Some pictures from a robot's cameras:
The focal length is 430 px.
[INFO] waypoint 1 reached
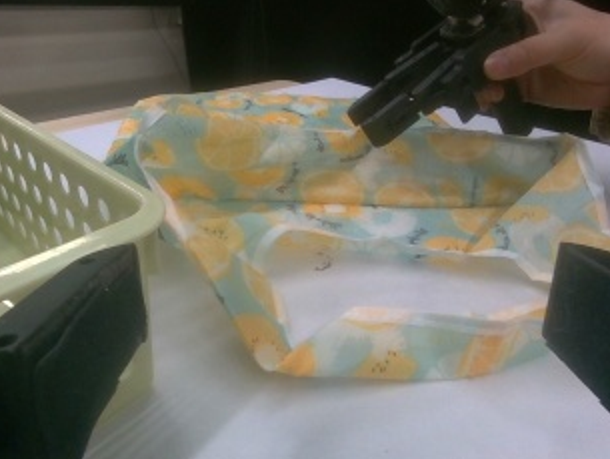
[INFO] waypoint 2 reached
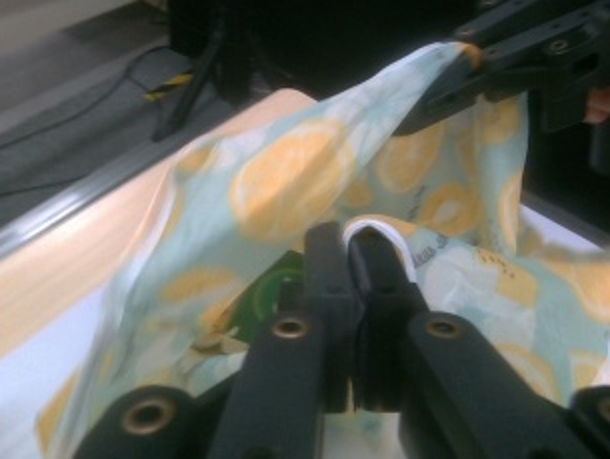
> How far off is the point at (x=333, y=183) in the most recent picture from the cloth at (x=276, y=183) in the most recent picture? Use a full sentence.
The distance separating the cloth at (x=276, y=183) in the most recent picture and the point at (x=333, y=183) in the most recent picture is roughly 2.3 centimeters.
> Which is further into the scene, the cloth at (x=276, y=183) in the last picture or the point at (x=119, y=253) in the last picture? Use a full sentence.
Depth comparison of the cloth at (x=276, y=183) in the last picture and the point at (x=119, y=253) in the last picture: the farther is the point at (x=119, y=253) in the last picture.
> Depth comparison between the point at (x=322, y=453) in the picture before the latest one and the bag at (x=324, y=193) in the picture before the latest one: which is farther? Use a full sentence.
Out of the point at (x=322, y=453) in the picture before the latest one and the bag at (x=324, y=193) in the picture before the latest one, the one further from the camera is the bag at (x=324, y=193) in the picture before the latest one.
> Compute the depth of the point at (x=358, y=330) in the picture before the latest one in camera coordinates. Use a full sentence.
Looking through the camera, the point at (x=358, y=330) in the picture before the latest one is about 19.6 centimeters away.
